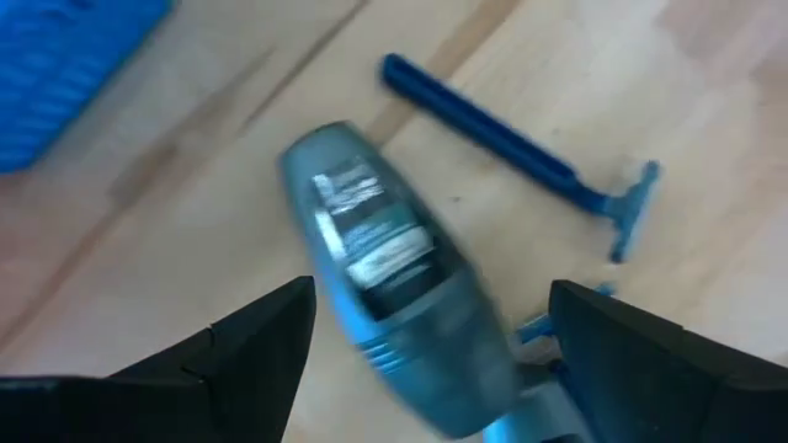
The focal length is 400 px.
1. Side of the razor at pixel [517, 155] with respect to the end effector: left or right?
right
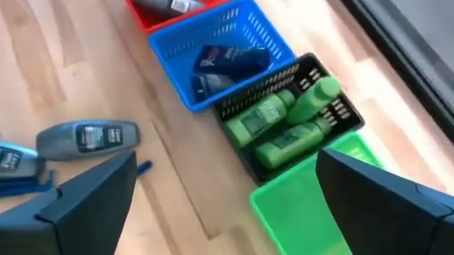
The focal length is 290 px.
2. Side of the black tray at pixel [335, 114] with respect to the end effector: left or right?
right
